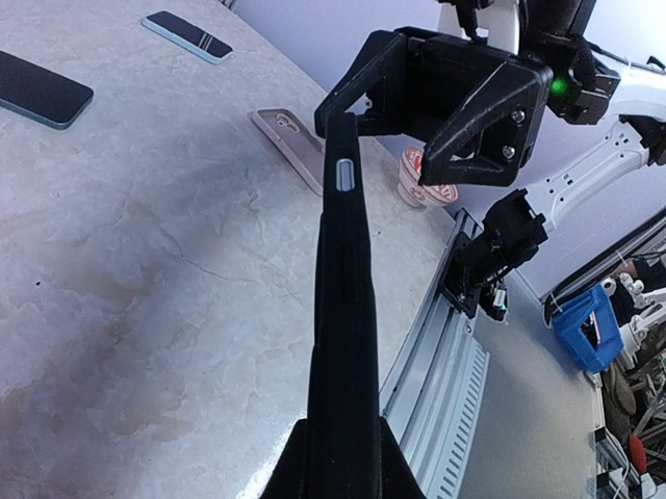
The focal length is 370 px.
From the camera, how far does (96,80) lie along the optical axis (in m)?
0.315

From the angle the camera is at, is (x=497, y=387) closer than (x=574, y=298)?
Yes

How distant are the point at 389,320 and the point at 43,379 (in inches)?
12.54

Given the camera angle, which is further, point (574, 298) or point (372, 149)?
point (574, 298)

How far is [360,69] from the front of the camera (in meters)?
0.175

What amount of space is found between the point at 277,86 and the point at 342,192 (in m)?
0.520

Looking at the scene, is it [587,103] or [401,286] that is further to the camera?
[401,286]

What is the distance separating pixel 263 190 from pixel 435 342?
0.838 feet

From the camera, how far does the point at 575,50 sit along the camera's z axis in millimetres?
189

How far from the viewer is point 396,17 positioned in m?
0.615

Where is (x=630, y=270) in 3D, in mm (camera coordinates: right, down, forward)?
(987, 69, 950)

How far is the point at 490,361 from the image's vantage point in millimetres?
449

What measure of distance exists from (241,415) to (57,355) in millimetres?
128

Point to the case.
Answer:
(291, 143)

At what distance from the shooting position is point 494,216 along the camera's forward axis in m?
0.486

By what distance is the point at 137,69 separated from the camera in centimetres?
36.9

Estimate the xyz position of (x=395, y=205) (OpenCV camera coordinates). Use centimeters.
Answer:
(9.2, -6.7, 54.3)

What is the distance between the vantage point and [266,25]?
28.87 inches
